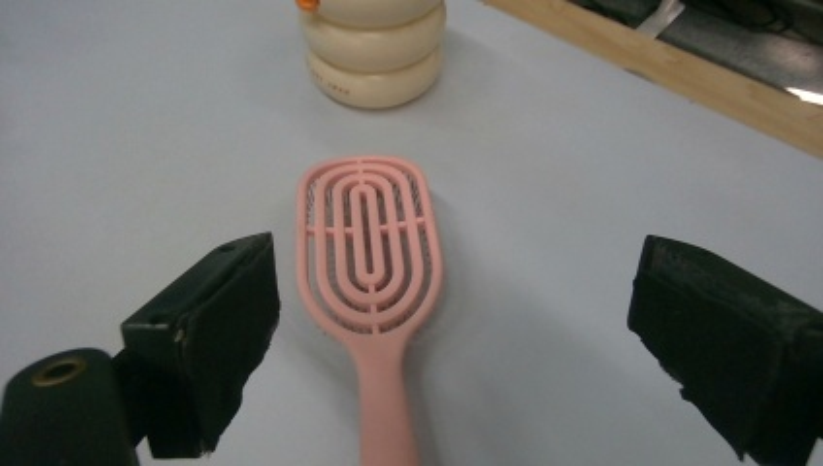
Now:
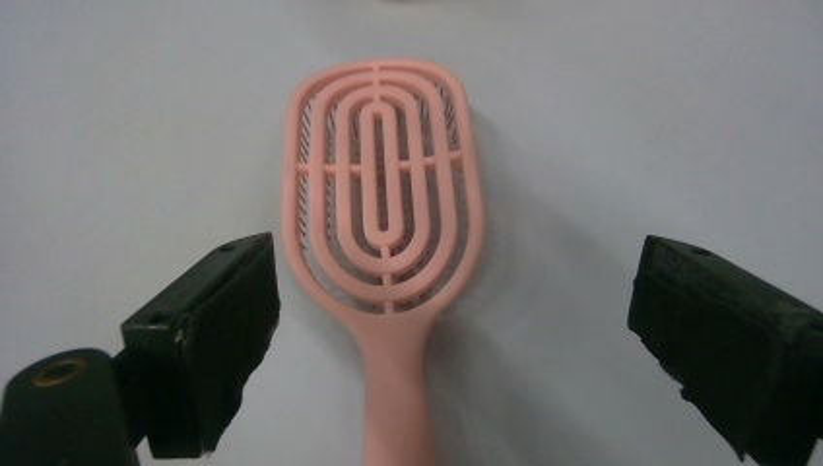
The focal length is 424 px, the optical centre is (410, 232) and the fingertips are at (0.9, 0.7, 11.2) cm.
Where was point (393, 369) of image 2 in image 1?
[380, 376]
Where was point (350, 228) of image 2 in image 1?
[345, 272]
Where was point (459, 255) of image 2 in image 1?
[425, 292]
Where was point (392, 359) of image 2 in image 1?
[380, 370]
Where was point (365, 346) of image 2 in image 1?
[358, 359]
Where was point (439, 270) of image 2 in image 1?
[411, 301]
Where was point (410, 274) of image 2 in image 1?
[390, 305]
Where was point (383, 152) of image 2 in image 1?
[368, 220]
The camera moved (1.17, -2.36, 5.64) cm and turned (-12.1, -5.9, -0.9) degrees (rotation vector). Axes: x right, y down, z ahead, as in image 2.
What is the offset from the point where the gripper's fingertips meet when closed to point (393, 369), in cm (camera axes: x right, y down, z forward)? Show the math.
Same point in image 1: (380, 376)
Lens distortion: small
With the camera's turn undone = (380, 376) rotated by (12.1, 5.9, 0.9) degrees = (423, 281)
Shift in y = 281 - 369 = -88 px
Pixels from centre = 281 - 232 = 49 px
Depth = (focal length * move down - pixels from centre * move ahead) / shift = (424 * (-2.36) - 49 * 5.64) / (-88) = (-1000.64 - 276.36) / (-88) = -1277 / (-88) = 14.5 cm
Right of the camera = (x - centre x) * depth / focal length = (393 - 410) * 14.5 / 424 = -0.6 cm
Down from the camera = (y - centre y) * depth / focal length = (369 - 232) * 14.5 / 424 = 4.7 cm
Offset = (right, down, depth) - fingertips = (-0.6, 4.7, 14.5) - (0.9, 0.7, 11.2) = (-1.5, 4.0, 3.3) cm
Would the fingertips close on that exact spot? no
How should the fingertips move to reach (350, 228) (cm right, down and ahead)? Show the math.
Same point in image 1: (345, 272)
Lens distortion: small
With the camera's turn undone = (345, 272) rotated by (12.1, 5.9, 0.9) degrees = (389, 181)
Shift in y = 181 - 228 = -47 px
Pixels from centre = 181 - 232 = -51 px
Depth = (focal length * move down - pixels from centre * move ahead) / shift = (424 * (-2.36) - (-51) * 5.64) / (-47) = (-1000.64 - (-287.64)) / (-47) = -713 / (-47) = 15.2 cm
Right of the camera = (x - centre x) * depth / focal length = (350 - 410) * 15.2 / 424 = -2.2 cm
Down from the camera = (y - centre y) * depth / focal length = (228 - 232) * 15.2 / 424 = -0.1 cm
Offset = (right, down, depth) - fingertips = (-2.2, -0.1, 15.2) - (0.9, 0.7, 11.2) = (-3.1, -0.8, 4.0) cm
Would the fingertips close on that exact spot? no
